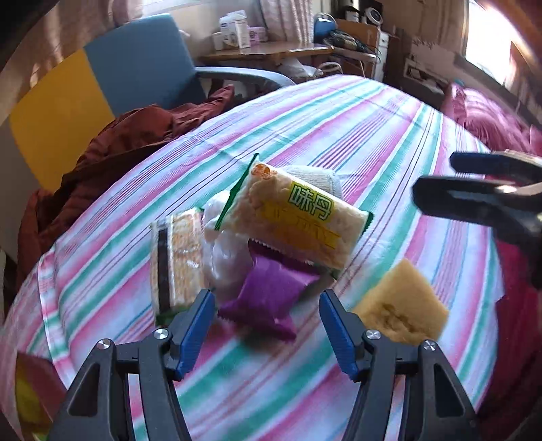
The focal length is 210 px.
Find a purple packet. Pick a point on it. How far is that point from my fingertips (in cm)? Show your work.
Where the fingertips would meet: pixel (266, 291), depth ≈ 13.1 cm
Purple packet: pixel (277, 279), depth ≈ 13.2 cm
Ahead = object depth − fingertip depth = 13.2 − 13.1 = 0.1 cm
Right of the fingertips ≈ 0.7 cm
Down from the fingertips ≈ -0.8 cm
Straight-line distance = √(ahead² + right² + down²) = √(0.1² + 0.7² + (-0.8)²) = 1.1 cm
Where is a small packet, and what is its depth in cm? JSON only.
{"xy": [178, 279], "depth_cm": 14.9}
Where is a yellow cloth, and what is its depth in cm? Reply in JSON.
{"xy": [403, 307], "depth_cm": 10.9}
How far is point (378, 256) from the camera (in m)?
0.166
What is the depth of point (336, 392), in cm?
11.2
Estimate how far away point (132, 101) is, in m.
0.518
